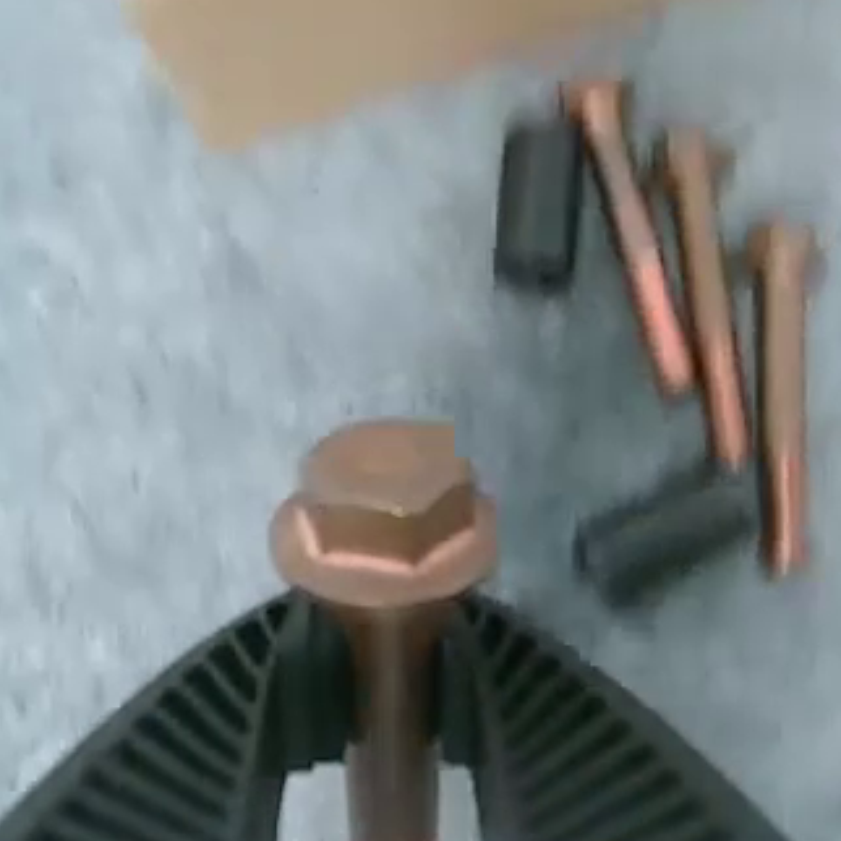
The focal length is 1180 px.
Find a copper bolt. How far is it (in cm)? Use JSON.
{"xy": [596, 103], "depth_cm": 26.8}
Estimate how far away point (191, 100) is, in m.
0.260
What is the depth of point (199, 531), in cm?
26.0
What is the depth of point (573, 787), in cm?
9.5
